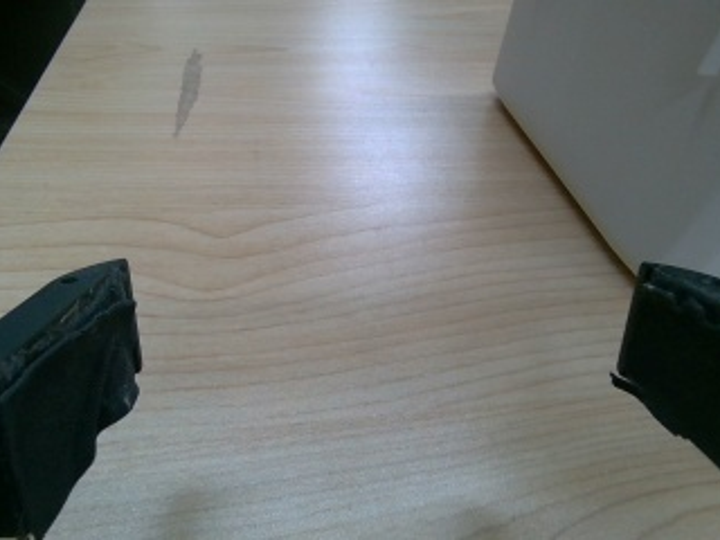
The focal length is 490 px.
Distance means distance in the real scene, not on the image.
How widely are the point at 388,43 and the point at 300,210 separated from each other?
0.557 ft

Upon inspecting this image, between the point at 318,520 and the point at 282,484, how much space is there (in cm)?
1.2

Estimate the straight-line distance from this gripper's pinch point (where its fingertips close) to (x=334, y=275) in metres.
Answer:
0.054

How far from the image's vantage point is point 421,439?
5.05 inches

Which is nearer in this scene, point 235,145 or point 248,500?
point 248,500

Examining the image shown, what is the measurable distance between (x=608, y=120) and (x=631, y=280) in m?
0.058

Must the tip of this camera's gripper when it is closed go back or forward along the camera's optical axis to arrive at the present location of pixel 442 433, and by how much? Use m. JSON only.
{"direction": "forward", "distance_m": 0.018}

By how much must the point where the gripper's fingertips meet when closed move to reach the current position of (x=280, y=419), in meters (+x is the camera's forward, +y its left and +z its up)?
(0.015, 0.024, -0.037)

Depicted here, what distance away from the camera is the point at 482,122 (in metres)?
0.247

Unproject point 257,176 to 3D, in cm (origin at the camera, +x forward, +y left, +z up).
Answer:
(19.7, 4.2, 3.8)

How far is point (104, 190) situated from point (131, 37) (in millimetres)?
145

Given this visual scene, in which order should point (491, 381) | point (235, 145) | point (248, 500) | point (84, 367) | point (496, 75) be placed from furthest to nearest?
point (496, 75) > point (235, 145) > point (491, 381) > point (248, 500) > point (84, 367)

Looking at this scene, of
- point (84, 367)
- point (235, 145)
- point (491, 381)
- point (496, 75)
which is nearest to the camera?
point (84, 367)

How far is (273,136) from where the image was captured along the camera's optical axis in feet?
0.718

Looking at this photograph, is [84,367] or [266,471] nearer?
[84,367]

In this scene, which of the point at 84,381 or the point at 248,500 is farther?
the point at 248,500

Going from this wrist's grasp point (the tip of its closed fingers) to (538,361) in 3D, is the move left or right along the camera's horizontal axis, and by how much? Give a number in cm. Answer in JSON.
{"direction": "right", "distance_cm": 5.1}

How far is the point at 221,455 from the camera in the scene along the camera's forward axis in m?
0.119

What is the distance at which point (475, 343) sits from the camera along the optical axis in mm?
152

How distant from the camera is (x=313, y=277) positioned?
6.41 inches

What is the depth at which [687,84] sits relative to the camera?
148 mm

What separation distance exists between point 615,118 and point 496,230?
5.6 centimetres

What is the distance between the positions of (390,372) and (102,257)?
10.2cm

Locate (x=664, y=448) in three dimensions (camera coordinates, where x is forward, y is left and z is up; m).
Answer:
(0.135, -0.081, -0.048)

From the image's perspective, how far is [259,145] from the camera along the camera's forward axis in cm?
21.3

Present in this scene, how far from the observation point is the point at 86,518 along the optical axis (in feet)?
0.343

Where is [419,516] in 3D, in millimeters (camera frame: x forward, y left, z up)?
(115, -14, -58)
